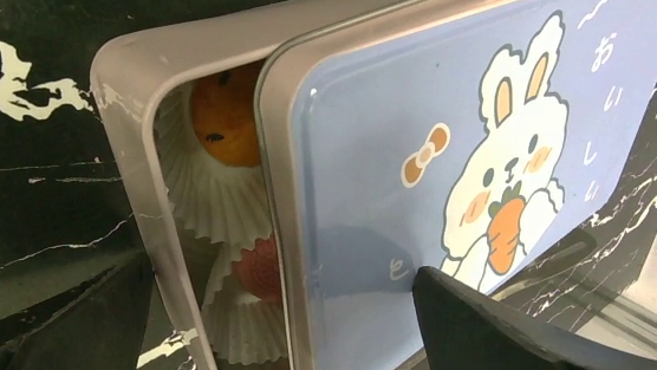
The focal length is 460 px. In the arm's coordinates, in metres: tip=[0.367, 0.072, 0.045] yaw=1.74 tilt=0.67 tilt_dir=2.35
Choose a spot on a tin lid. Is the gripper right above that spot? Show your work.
Tin lid: at (448, 129)
Where the gripper would land: (278, 274)
Error right in the image ≈ 0.039 m
Error up in the image ≈ 0.048 m
Image right, in the arm's axes = (cos(yaw), sin(yaw)) = (cos(1.74), sin(1.74)) = (-0.168, 0.986)
Image up, in the arm's axes = (-sin(yaw), cos(yaw)) = (-0.986, -0.168)
Move = error right × image right + error up × image up = 0.039 × (-0.168, 0.986) + 0.048 × (-0.986, -0.168) = (-0.054, 0.030) m
Target = tip + move = (0.367, 0.072) + (-0.054, 0.030) = (0.313, 0.102) m
Distance to move = √((-0.054)² + 0.030²) = 0.062 m
Lined up (within 0.02 m)? 0.062 ≥ 0.02, so no
